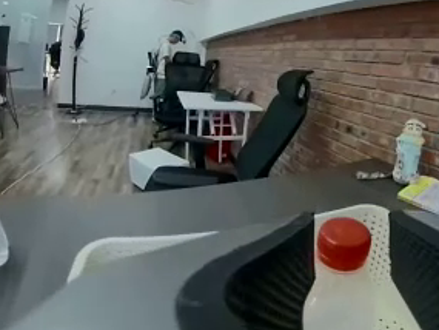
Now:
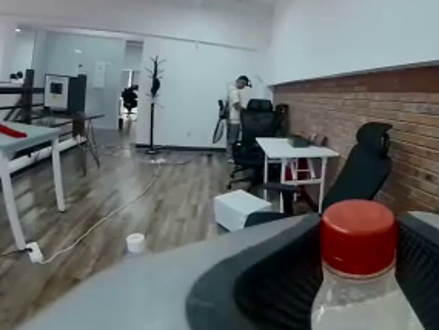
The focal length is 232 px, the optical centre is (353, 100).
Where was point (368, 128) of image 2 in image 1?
[289, 76]
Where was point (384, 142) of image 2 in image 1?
[304, 91]
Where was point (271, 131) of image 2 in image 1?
[199, 88]
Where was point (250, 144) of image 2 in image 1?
[173, 99]
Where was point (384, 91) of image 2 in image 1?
[312, 39]
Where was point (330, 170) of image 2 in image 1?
[251, 125]
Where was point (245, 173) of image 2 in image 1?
[169, 132]
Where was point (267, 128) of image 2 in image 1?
[194, 84]
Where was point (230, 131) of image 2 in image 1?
[156, 87]
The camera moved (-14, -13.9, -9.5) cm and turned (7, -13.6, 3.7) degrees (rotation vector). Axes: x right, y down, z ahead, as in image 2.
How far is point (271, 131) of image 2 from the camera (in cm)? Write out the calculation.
In image 1: (199, 88)
Lens distortion: too large to triangulate
Estimated depth ≈ 326.1 cm
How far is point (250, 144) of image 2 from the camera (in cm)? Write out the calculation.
In image 1: (173, 99)
Lens distortion: too large to triangulate
Estimated depth ≈ 287.4 cm
